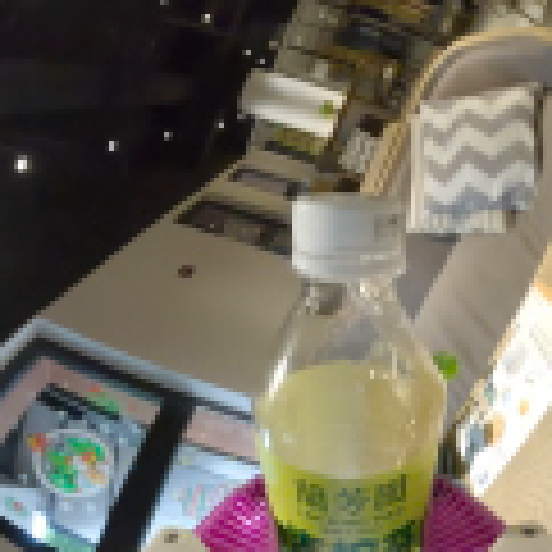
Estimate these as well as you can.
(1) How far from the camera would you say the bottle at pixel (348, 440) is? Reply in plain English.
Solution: The camera is 0.3 feet from the bottle at pixel (348, 440).
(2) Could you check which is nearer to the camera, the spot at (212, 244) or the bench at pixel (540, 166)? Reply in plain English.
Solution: The bench at pixel (540, 166) sits closer.
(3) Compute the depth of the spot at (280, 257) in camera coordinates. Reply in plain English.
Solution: Somewhere near 12.3 feet.
